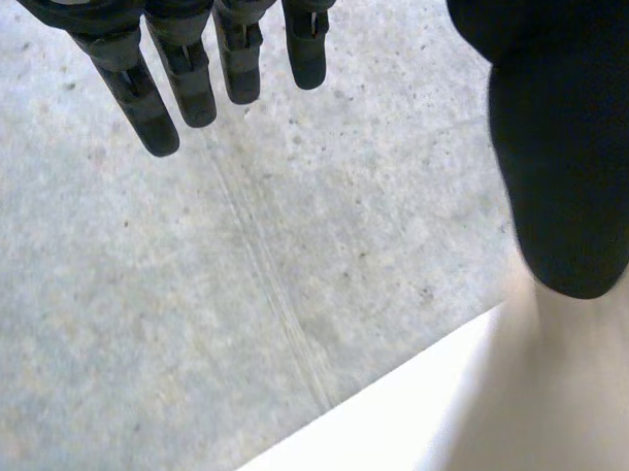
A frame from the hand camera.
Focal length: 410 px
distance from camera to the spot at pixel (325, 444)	0.446m
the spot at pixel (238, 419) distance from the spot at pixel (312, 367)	0.111m
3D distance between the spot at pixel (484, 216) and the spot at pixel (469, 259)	0.082m
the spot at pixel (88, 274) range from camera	0.446m
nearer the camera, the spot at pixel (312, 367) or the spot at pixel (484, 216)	The spot at pixel (312, 367)
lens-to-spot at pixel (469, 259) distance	0.656m
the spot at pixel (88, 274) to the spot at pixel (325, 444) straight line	0.324m
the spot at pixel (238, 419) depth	0.482m
